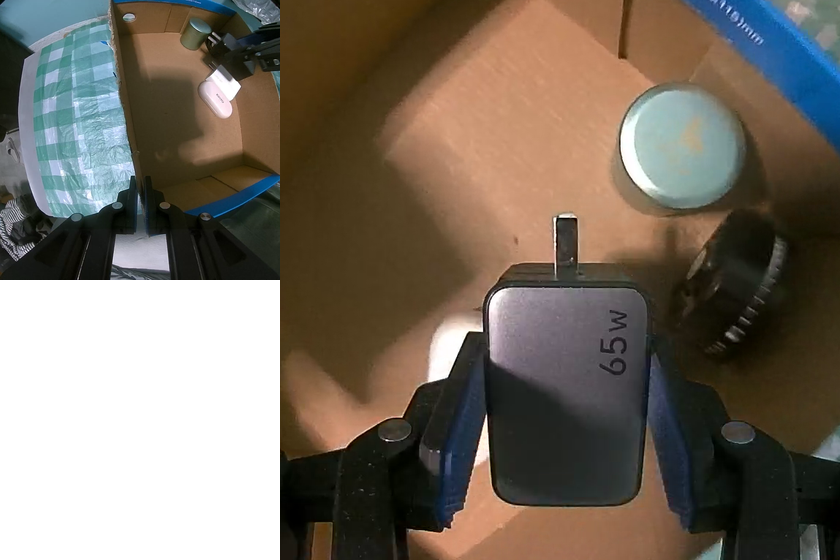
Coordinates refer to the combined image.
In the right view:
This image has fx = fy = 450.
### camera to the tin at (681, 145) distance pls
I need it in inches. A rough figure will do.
~6 inches

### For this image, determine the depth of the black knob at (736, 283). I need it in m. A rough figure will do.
~0.15 metres

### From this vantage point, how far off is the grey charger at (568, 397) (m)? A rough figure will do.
~0.11 metres

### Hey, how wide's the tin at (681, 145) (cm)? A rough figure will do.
~4 centimetres

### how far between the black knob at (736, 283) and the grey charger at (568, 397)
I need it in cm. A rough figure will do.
~7 centimetres

